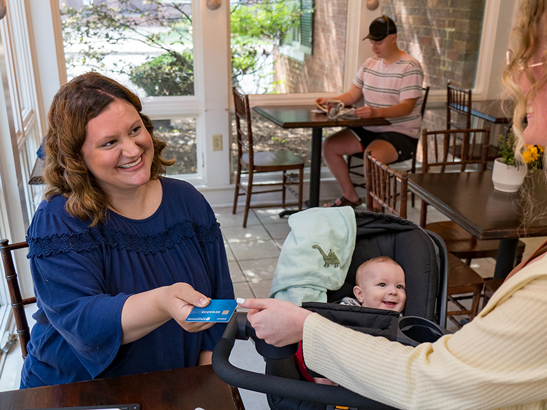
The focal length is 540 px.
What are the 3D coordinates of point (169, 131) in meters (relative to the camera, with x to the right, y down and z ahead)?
(-0.88, -0.62, 4.55)

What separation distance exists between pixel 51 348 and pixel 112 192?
0.45 metres

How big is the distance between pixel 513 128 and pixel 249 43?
12.1 feet

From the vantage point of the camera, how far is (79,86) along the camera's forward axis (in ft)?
4.68

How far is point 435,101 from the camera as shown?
504cm

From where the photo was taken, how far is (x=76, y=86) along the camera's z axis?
4.68 feet

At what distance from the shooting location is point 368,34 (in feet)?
14.2

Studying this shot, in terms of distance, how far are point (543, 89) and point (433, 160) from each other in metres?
4.51

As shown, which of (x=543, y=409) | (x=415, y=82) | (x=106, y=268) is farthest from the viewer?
(x=415, y=82)

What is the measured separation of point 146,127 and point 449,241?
72.9 inches

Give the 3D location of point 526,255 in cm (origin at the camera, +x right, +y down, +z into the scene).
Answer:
(182, 36, 384)

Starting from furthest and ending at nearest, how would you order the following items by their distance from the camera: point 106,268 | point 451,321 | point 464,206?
1. point 451,321
2. point 464,206
3. point 106,268

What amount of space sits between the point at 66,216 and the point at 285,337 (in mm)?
691

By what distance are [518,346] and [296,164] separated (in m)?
3.41

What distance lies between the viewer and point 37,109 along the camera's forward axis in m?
3.69

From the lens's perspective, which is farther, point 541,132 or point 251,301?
point 251,301

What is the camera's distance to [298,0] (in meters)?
4.55

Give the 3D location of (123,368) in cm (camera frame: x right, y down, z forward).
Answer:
(-39, 43, 142)

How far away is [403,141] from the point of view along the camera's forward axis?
13.9 feet

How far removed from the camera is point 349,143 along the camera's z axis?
4372 mm

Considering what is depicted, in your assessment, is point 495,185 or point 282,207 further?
point 282,207

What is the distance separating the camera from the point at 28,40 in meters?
3.66
